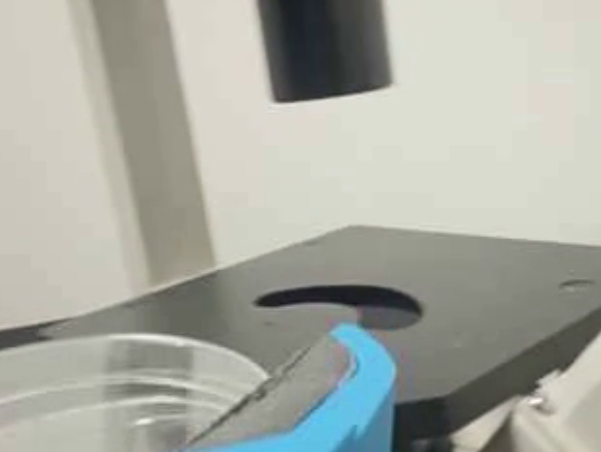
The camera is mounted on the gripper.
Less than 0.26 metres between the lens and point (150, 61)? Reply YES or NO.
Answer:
NO
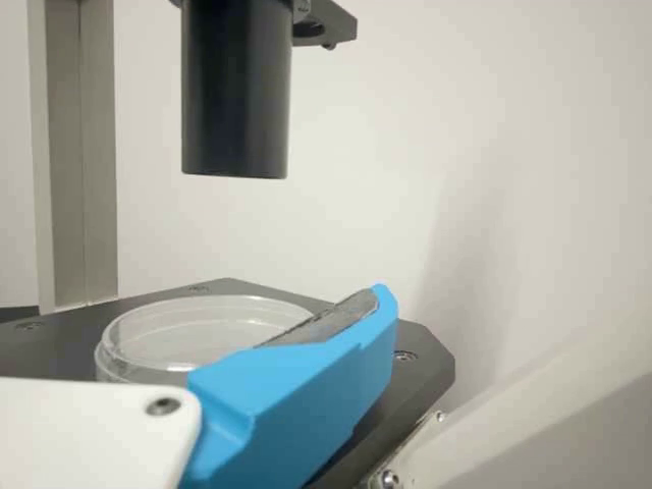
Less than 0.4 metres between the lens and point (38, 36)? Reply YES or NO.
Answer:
YES
